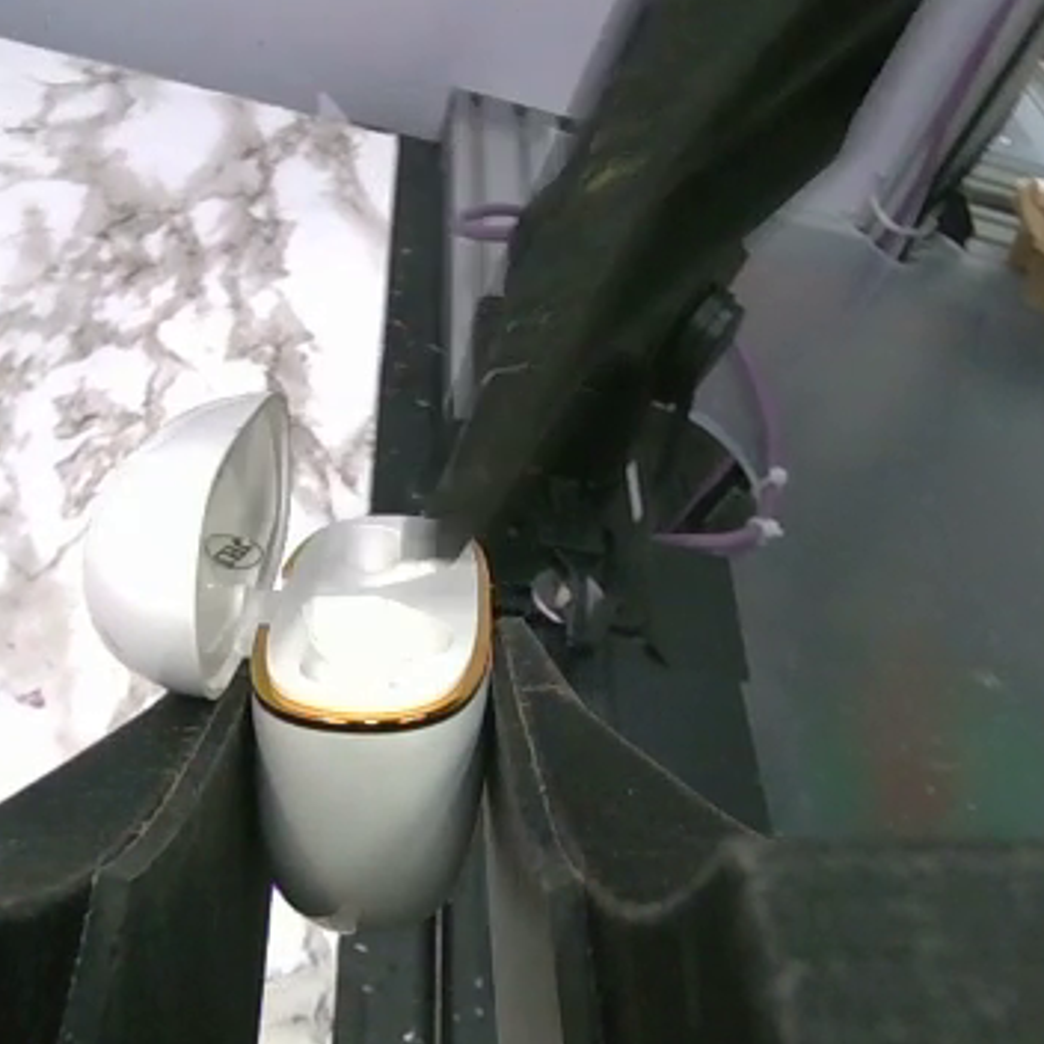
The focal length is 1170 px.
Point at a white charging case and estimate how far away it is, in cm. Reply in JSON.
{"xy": [360, 636], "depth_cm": 11.1}
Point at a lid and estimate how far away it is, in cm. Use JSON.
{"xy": [182, 547], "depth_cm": 10.2}
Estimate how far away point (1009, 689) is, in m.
0.508
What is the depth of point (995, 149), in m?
0.917
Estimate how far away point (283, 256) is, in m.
0.581
